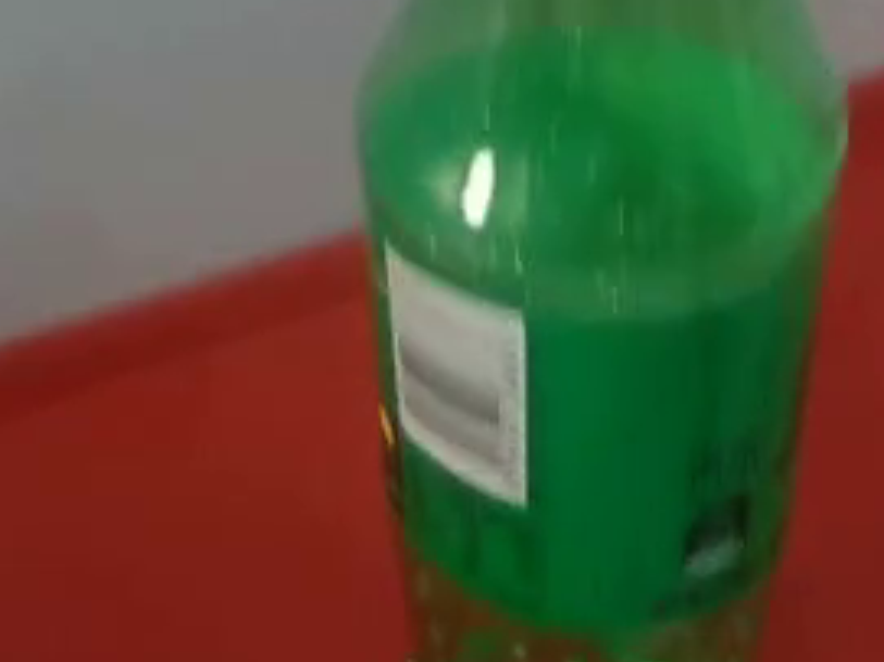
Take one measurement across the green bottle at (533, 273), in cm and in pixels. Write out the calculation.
Actual span ≈ 5.7 cm
Edges: (376, 273), (817, 273)
Span in pixels = 817 − 376 = 441 px
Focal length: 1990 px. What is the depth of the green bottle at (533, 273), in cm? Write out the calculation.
Depth = focal length × actual span ÷ span in pixels = 1990 × 5.7 ÷ 441 = 25.7 cm
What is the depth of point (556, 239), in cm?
24.6
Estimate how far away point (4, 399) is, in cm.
46.4
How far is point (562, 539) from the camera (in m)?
0.281
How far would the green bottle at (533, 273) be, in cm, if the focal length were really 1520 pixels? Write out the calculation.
Depth = focal length × actual span ÷ span in pixels = 1520 × 5.7 ÷ 441 = 19.6 cm
